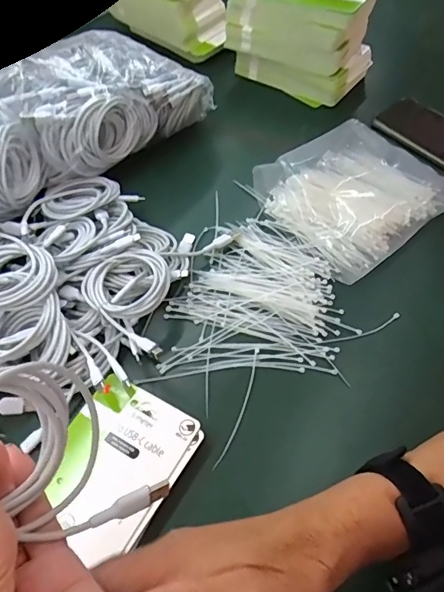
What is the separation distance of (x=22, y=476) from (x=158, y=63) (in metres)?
0.48

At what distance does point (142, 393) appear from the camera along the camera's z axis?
418 millimetres

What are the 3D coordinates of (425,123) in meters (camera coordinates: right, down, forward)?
(0.253, -0.214, 0.564)

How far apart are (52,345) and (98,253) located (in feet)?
0.33

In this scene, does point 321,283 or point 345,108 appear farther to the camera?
point 345,108

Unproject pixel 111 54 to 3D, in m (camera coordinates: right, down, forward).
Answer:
(-0.128, -0.280, 0.540)

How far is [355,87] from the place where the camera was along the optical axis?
2.093 feet

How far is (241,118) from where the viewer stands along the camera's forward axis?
0.68m

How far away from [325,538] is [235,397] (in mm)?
176

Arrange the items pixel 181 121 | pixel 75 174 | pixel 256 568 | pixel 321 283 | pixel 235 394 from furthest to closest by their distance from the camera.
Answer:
pixel 181 121
pixel 75 174
pixel 321 283
pixel 235 394
pixel 256 568

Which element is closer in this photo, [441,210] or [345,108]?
[441,210]

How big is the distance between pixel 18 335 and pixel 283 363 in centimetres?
24.2

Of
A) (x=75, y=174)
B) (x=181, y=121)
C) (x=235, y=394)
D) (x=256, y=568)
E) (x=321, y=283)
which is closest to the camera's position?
(x=256, y=568)

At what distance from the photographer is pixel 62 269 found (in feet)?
1.55

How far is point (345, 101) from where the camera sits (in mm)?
637

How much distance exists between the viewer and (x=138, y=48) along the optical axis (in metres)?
0.56

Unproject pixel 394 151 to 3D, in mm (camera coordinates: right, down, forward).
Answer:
(208, -175, 551)

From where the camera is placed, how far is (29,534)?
0.24 m

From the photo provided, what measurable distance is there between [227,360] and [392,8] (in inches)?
30.56

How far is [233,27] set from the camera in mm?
626

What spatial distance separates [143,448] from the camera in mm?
389

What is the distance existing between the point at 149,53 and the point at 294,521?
539 mm
